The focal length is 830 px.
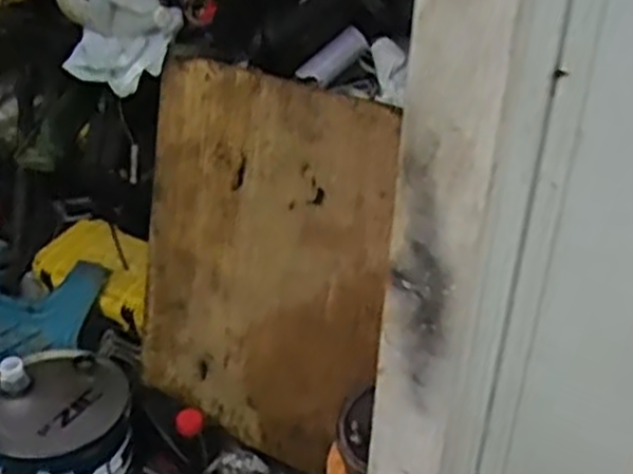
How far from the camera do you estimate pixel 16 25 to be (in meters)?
1.943

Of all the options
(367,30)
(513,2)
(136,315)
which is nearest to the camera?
(513,2)

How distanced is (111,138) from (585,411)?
4.280 feet

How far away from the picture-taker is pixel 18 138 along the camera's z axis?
2097 mm

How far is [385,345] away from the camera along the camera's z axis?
85.5cm

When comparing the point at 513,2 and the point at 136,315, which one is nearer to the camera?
the point at 513,2

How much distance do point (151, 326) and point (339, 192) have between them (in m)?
0.585

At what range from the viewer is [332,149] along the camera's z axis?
4.642 feet

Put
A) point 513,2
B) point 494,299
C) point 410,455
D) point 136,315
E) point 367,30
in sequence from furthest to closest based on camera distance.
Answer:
point 136,315 > point 367,30 > point 410,455 > point 494,299 > point 513,2

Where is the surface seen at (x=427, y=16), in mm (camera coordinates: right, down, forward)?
(90, -179, 673)

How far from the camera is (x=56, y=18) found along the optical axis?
1.880m

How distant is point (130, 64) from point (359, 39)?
0.440 m

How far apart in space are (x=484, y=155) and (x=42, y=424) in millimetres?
1121

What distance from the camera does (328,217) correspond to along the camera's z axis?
146.9cm

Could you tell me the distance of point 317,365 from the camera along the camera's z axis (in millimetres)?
1576

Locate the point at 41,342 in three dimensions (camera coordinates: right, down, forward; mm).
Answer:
(-632, 243, 1922)

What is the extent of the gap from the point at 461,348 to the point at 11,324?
1.384 meters

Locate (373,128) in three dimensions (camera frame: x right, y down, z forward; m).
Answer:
(0.095, -0.181, 1.382)

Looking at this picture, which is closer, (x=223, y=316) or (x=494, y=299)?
(x=494, y=299)

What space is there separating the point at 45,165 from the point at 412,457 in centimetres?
140.5

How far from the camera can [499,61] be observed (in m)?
0.661

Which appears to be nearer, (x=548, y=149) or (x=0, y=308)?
(x=548, y=149)

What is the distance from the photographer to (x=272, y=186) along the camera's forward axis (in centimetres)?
150.8
